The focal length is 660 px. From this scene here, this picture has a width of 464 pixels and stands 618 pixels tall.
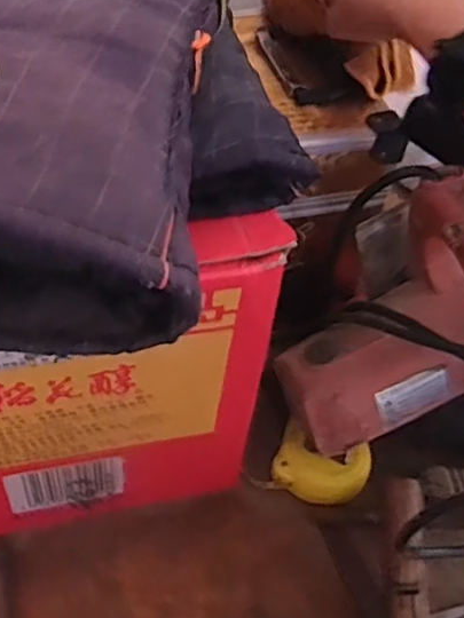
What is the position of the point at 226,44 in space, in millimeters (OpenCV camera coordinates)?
(-4, -152, 373)

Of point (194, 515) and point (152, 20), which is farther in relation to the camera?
point (194, 515)

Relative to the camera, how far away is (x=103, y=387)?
36.4cm

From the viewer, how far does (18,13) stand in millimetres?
281

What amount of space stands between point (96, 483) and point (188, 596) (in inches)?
3.92

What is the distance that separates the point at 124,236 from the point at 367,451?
0.340 m

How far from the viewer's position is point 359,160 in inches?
18.60

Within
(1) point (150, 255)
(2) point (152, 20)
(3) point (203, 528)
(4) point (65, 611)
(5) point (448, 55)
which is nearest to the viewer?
(1) point (150, 255)

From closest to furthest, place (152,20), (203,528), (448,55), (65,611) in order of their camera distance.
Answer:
(152,20) → (448,55) → (65,611) → (203,528)

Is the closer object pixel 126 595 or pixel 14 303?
pixel 14 303

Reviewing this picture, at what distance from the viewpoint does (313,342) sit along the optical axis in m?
0.457

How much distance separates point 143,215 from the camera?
24.4 cm

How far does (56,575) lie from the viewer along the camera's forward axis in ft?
1.508

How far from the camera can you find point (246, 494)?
510 mm

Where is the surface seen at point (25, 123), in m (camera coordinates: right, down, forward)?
(-0.080, -0.073, 0.246)

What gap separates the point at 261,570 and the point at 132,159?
339 mm

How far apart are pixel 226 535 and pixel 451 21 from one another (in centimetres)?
36.9

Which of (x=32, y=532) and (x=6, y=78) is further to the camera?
(x=32, y=532)

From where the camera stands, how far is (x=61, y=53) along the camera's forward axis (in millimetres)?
269

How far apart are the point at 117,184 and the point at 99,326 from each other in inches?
2.39

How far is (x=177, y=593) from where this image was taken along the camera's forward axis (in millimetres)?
461

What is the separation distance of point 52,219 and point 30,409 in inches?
6.57

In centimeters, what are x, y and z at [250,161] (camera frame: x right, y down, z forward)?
(0.8, -7.2, 31.9)
